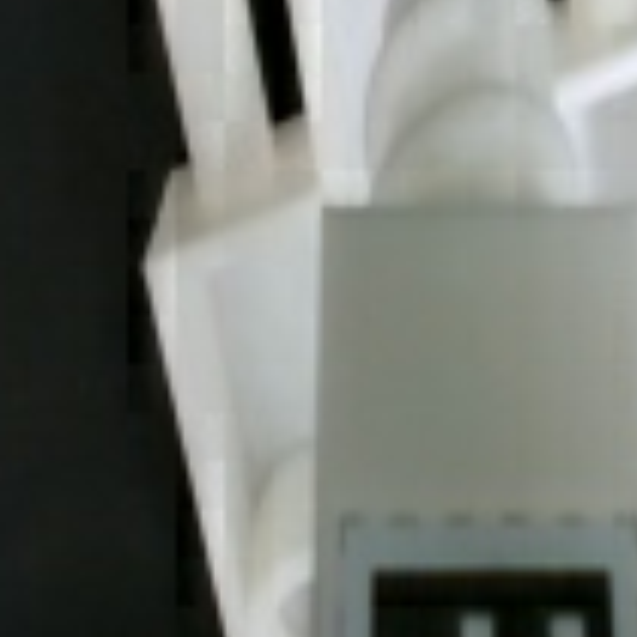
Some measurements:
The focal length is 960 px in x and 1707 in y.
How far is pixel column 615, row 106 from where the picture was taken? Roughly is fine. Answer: Approximately 0.18m.
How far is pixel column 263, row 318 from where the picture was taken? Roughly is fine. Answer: Approximately 0.19m.
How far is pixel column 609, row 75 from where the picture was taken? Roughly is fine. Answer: Approximately 0.16m.
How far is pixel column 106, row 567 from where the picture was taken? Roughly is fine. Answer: Approximately 0.21m.
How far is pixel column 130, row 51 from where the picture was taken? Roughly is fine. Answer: Approximately 0.19m.
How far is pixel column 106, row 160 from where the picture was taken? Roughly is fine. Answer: Approximately 0.20m.
